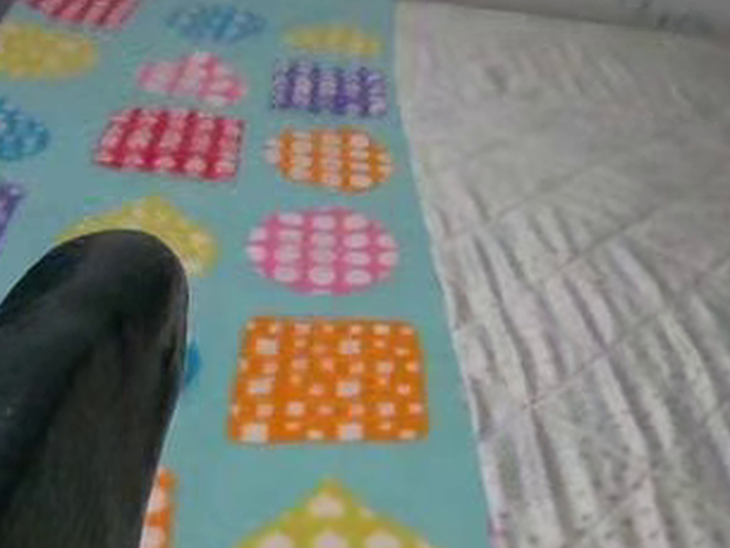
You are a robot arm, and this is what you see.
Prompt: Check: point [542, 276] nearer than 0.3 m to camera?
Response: no

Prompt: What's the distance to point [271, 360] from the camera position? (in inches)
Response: 26.3 in

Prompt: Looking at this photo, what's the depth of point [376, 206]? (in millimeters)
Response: 857 mm

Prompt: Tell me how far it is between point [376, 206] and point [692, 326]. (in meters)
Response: 0.286 m

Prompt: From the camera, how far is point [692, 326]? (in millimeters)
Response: 751 mm

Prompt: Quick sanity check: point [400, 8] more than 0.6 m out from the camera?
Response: yes

